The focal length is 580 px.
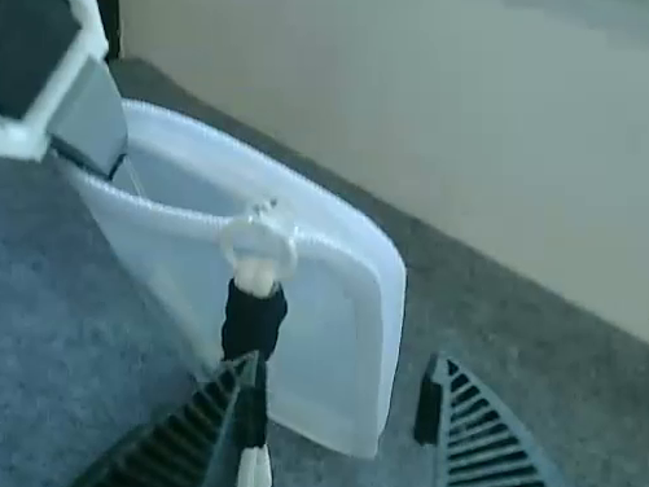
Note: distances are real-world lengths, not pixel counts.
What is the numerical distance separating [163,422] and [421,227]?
0.460 metres

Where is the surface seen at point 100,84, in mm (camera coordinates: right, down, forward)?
(-59, -41, 153)

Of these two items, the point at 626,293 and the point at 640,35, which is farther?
the point at 626,293

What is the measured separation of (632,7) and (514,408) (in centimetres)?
26.1

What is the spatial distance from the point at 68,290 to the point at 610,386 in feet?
1.265

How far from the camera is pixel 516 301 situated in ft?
1.569

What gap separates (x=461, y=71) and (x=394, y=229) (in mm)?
145

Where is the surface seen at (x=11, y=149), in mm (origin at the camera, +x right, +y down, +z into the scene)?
(-74, -22, 136)

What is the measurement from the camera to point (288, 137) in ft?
2.009

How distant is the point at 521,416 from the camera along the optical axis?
1.250ft

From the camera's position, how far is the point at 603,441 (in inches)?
14.83

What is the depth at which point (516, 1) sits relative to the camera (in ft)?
1.356

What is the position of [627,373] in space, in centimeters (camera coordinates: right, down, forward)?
(22.1, 9.5, 43.1)

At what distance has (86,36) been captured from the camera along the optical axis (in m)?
0.139

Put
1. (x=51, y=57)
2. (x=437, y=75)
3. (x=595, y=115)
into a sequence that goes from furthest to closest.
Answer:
1. (x=437, y=75)
2. (x=595, y=115)
3. (x=51, y=57)

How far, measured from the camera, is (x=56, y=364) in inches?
13.68

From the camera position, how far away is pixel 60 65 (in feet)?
0.449

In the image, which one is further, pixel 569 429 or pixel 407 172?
pixel 407 172

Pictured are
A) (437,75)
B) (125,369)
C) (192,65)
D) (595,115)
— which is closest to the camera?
(125,369)

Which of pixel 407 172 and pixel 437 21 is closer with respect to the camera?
pixel 437 21

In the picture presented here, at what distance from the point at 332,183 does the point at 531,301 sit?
0.216m

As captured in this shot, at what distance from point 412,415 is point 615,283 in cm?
20.4

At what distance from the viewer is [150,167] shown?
20.1cm
